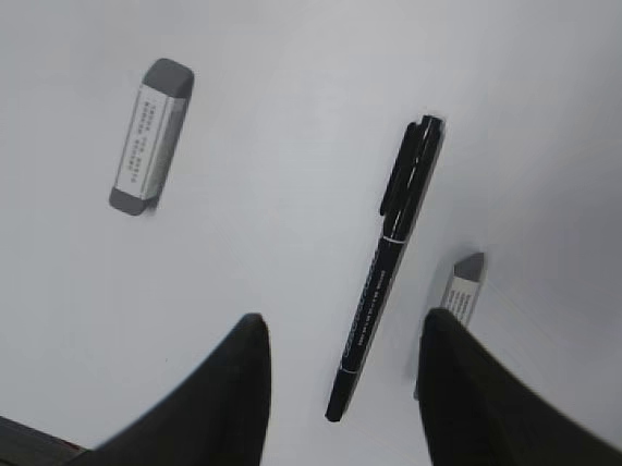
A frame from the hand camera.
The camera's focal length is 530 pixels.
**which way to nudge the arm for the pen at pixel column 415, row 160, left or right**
Right, that's it.

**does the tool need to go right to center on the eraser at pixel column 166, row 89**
No.

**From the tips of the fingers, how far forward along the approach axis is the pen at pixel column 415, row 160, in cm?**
Estimated 9.5 cm.

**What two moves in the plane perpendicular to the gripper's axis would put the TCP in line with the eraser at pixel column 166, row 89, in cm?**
Shift 6.8 cm left and 4.0 cm up.

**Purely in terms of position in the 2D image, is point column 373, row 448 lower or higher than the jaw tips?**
Point column 373, row 448 is lower in the 2D image.

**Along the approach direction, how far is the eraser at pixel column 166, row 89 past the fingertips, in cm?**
Approx. 11.8 cm.

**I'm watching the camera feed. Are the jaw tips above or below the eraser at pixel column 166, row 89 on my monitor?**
In the picture, the jaw tips are below the eraser at pixel column 166, row 89.

